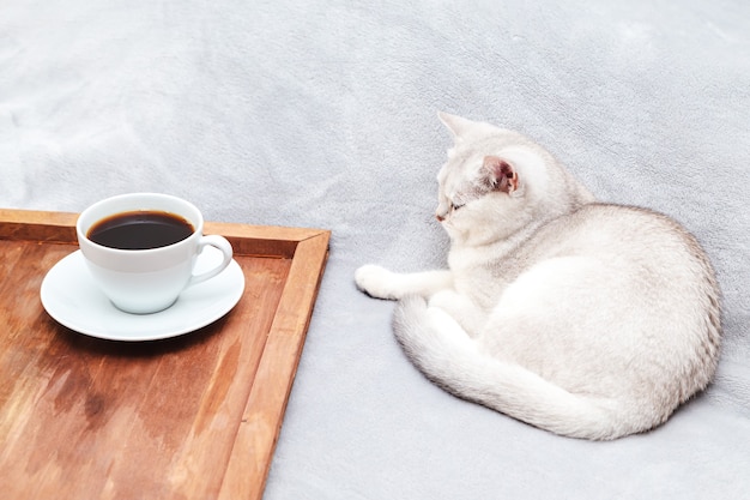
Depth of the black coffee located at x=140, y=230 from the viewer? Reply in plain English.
The distance between the lens and the black coffee located at x=140, y=230 is 906 millimeters.
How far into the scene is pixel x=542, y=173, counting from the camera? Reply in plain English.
In camera coordinates, pixel x=542, y=173 has a depth of 1006 millimeters.
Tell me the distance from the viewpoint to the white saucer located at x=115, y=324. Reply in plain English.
Measured from the camera, the white saucer located at x=115, y=324 is 888 millimeters away.
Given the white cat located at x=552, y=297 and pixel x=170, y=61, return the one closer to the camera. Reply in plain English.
Looking at the white cat located at x=552, y=297 and pixel x=170, y=61, what sits nearer the lens is the white cat located at x=552, y=297.
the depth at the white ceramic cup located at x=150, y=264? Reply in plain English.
Along the camera's viewing axis, the white ceramic cup located at x=150, y=264 is 862 millimeters out.
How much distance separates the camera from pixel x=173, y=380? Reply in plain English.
The estimated depth of pixel x=173, y=380 from the camera is 864 millimeters.
